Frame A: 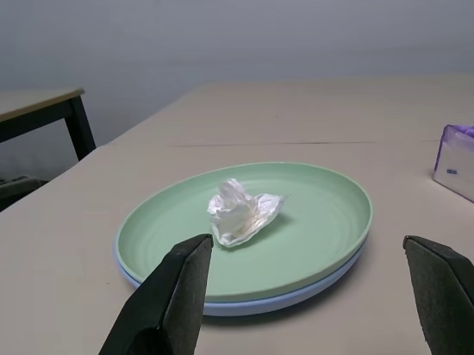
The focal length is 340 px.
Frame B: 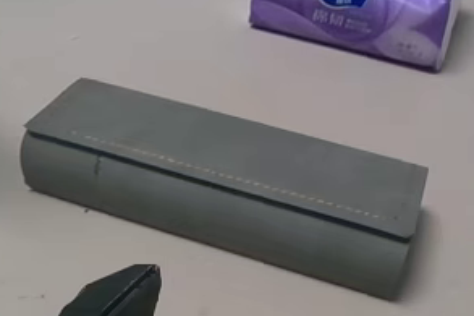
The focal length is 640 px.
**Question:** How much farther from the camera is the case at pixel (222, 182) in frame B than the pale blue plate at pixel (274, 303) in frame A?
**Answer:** 3.5 cm

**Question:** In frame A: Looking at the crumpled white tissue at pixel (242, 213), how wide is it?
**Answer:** 4.7 cm

